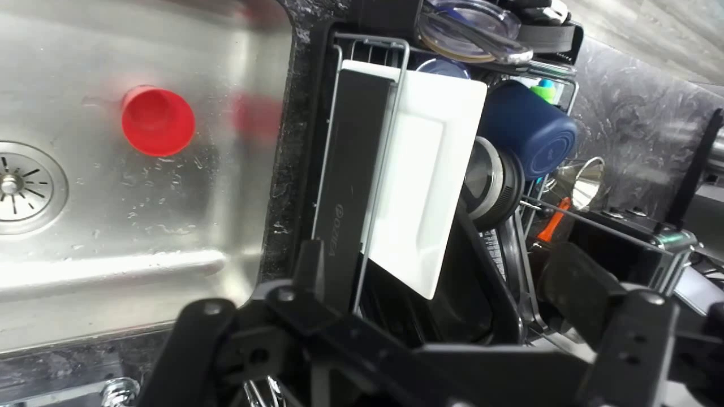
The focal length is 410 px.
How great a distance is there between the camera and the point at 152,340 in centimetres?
53.2

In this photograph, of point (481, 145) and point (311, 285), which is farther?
point (481, 145)

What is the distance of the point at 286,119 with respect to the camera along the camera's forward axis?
478 millimetres

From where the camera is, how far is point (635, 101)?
40.23 inches

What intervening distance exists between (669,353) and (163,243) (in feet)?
2.036

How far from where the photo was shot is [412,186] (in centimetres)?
37.3

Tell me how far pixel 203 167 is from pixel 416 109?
355 mm

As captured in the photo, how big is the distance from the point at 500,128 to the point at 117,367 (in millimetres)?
542

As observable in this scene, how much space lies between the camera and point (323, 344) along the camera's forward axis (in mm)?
91

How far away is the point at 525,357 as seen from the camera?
0.307 ft

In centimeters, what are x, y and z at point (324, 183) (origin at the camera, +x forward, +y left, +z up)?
(46.4, 4.2, 2.4)

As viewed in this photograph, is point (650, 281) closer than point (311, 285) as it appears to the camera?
No

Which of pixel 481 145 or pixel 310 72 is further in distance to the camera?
pixel 310 72

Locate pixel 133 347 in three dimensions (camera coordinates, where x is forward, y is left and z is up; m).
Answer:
(0.517, 0.283, -0.178)

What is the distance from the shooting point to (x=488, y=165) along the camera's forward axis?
0.414 m

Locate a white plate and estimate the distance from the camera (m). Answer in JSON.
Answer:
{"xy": [421, 175], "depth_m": 0.364}

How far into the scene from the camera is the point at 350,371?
0.086 m

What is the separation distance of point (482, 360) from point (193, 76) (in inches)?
21.08
